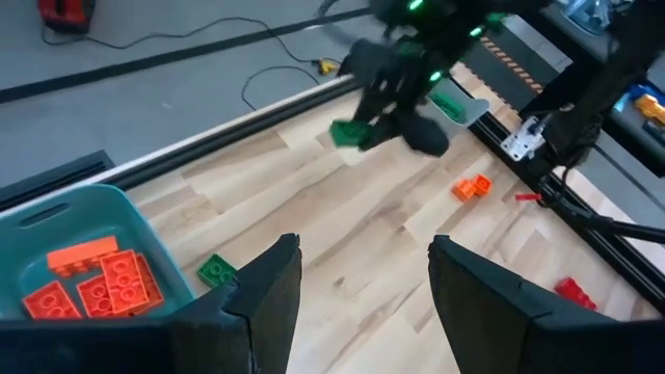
What's the left-right separation from the fingertips to the teal bin located at (x=90, y=213) in centimeters? 29.9 cm to the left
How far forward along the gripper's axis does the teal bin located at (x=90, y=213) sit relative to the gripper's fingertips in centimeters? about 26.2 cm
